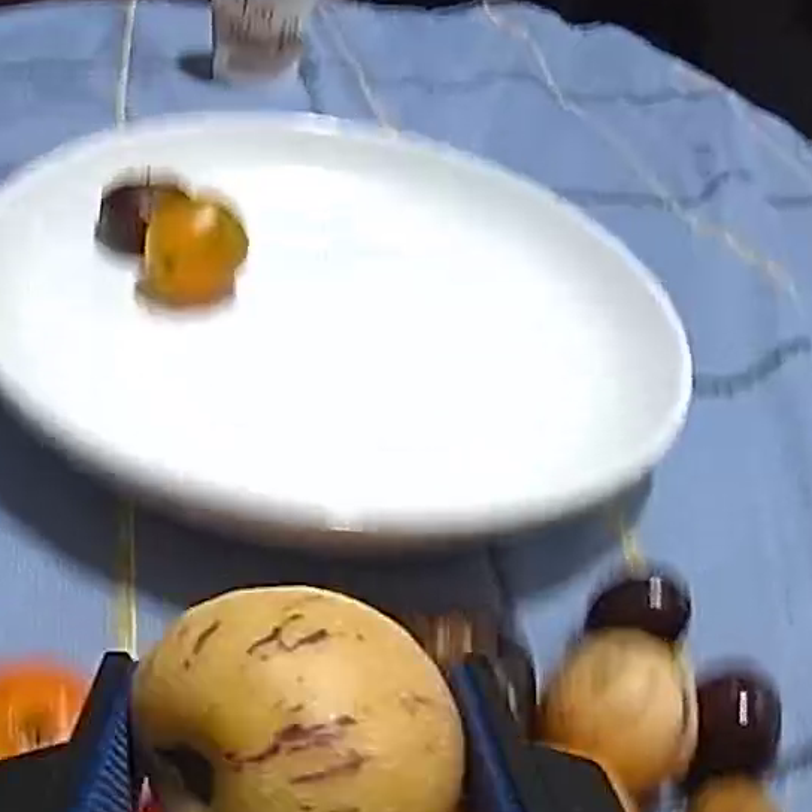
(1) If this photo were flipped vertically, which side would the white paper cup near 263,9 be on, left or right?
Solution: Left
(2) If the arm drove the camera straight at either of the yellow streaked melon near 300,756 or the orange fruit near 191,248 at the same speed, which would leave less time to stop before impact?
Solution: The yellow streaked melon
